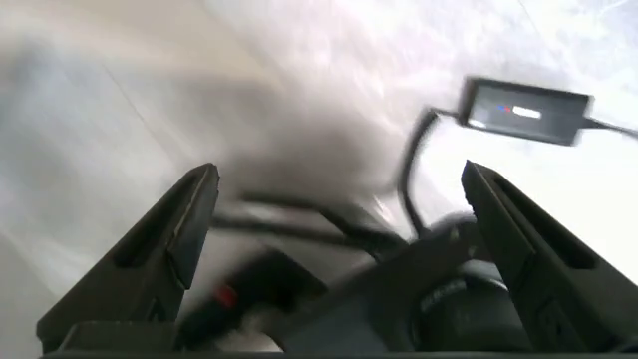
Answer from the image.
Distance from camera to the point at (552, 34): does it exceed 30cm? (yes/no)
yes
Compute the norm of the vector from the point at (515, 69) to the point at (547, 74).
~4.1cm
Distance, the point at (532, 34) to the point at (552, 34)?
~2.5cm
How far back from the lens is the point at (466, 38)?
~42.6cm
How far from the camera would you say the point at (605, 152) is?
~42.8cm
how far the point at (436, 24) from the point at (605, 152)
~28.2cm
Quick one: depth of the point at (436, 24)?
~42.6cm
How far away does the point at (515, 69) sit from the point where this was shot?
~42.6cm
